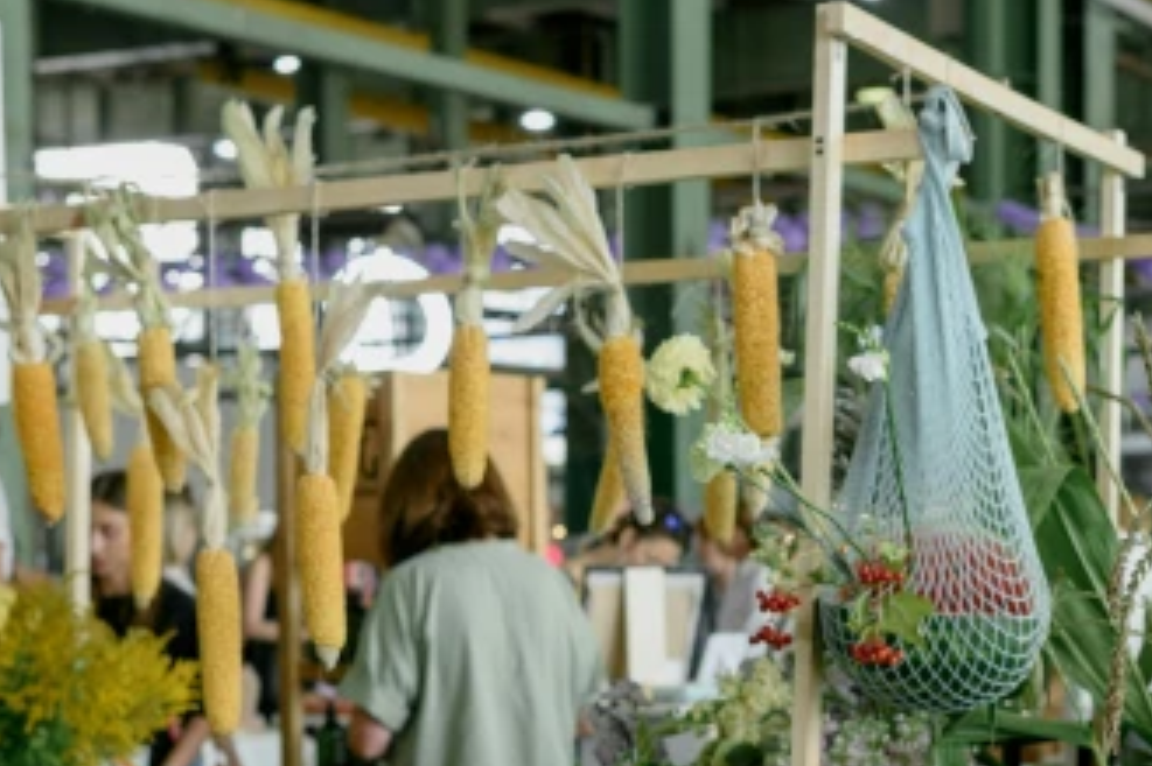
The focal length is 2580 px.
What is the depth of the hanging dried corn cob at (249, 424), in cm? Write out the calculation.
Edge pixels: (253, 346), (239, 532)
Actual span ≈ 25.0 cm
Span in pixels = sqrt((253 - 239)^2 + (532 - 346)^2) = 187 px
Depth = focal length * actual span / span in pixels = 2580 * 25.0 / 187 = 344.9 cm
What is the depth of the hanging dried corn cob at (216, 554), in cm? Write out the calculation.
Edge pixels: (181, 384), (223, 745)
Actual span ≈ 39.3 cm
Span in pixels = sqrt((223 - 181)^2 + (745 - 384)^2) = 363 px
Depth = focal length * actual span / span in pixels = 2580 * 39.3 / 363 = 279.3 cm
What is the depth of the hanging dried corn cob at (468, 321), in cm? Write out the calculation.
Edge pixels: (476, 193), (466, 491)
Actual span ≈ 31.8 cm
Span in pixels = sqrt((476 - 466)^2 + (491 - 193)^2) = 298 px
Depth = focal length * actual span / span in pixels = 2580 * 31.8 / 298 = 275.3 cm
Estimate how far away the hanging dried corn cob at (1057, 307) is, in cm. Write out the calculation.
Edge pixels: (1049, 168), (1067, 416)
Actual span ≈ 25.8 cm
Span in pixels = sqrt((1067 - 1049)^2 + (416 - 168)^2) = 249 px
Depth = focal length * actual span / span in pixels = 2580 * 25.8 / 249 = 267.3 cm
